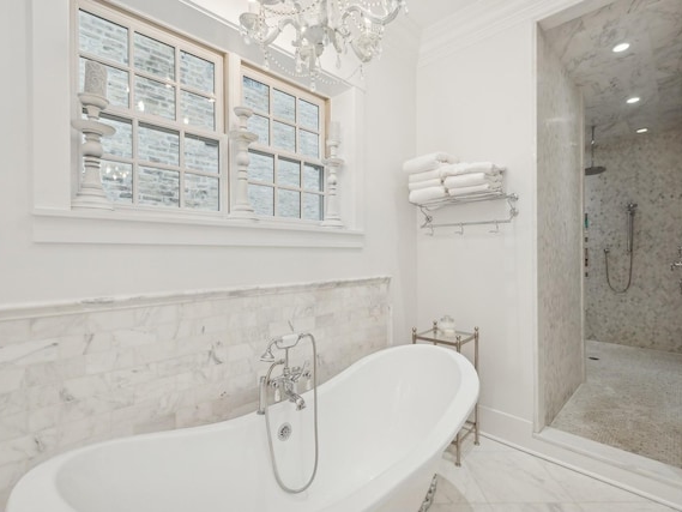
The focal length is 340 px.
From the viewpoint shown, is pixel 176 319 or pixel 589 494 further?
pixel 589 494

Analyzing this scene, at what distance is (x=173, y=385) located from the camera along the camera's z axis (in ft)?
4.53

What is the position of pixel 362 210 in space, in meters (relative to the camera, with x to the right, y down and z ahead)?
(0.14, -0.30, 2.20)

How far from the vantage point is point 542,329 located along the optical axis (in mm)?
2098

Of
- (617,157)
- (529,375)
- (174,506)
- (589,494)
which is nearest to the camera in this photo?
(174,506)

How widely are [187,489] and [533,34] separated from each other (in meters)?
2.85

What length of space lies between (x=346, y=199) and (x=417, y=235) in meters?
0.73

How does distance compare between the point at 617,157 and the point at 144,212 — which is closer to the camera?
the point at 144,212

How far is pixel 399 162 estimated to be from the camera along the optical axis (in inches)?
97.2

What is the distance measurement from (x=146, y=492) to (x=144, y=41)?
1.78 meters

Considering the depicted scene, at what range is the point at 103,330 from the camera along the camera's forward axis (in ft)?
4.00

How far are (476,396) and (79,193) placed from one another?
5.70 ft

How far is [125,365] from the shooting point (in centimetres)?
127

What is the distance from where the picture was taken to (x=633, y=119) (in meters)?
3.41

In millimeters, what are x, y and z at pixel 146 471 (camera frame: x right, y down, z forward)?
(-627, 699, 1121)

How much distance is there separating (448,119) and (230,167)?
1591mm

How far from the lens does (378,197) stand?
91.4 inches

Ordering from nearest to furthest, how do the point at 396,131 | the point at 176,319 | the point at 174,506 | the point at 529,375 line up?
the point at 174,506 < the point at 176,319 < the point at 529,375 < the point at 396,131

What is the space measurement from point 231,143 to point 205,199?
1.03 feet

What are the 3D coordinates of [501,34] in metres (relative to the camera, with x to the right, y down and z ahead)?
(1.03, -1.42, 2.15)

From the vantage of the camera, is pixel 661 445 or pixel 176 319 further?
pixel 661 445

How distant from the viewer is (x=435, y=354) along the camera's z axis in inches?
74.5

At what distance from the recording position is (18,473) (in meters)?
1.07
